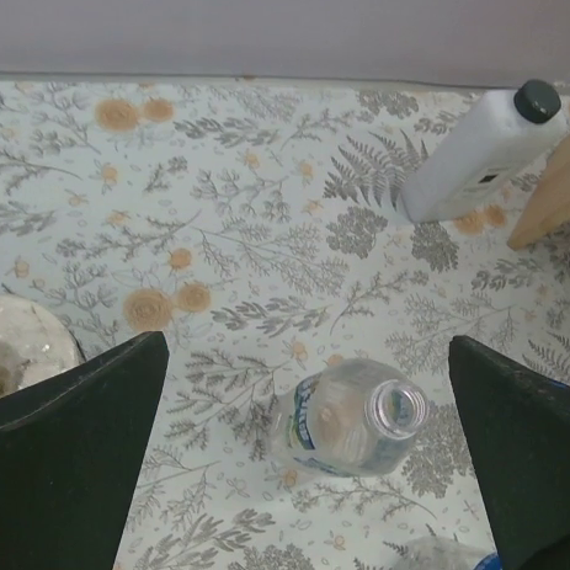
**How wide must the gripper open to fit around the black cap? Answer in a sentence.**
The physical width of the black cap comes out to 0.034 m.

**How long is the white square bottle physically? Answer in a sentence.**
The true length of the white square bottle, not its pixel size, is 0.181 m.

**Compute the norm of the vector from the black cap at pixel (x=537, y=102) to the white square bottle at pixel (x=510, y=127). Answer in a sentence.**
The 3D distance between the black cap at pixel (x=537, y=102) and the white square bottle at pixel (x=510, y=127) comes to 0.026 m.

